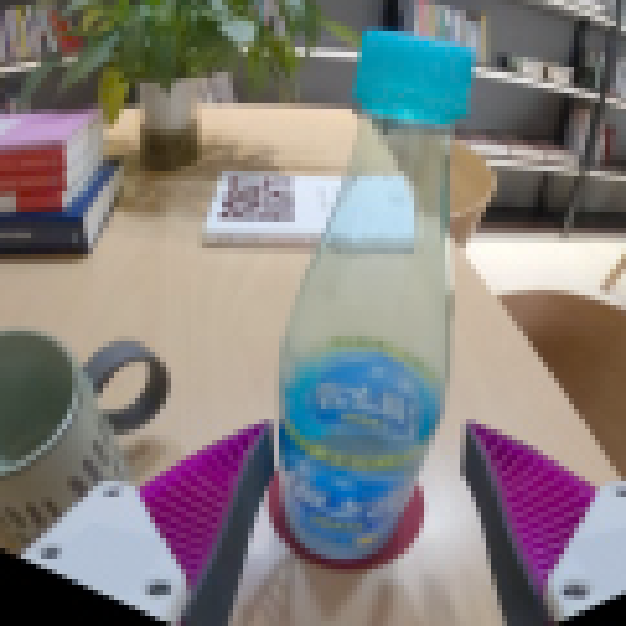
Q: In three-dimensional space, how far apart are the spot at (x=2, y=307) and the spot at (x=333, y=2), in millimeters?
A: 1907 mm
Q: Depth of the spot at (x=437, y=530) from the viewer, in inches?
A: 9.0 in
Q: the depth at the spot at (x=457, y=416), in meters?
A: 0.297 m
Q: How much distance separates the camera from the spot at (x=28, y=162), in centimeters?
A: 36.9 cm
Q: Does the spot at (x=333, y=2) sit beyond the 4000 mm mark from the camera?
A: no
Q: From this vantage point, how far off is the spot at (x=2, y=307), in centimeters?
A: 34.8 cm
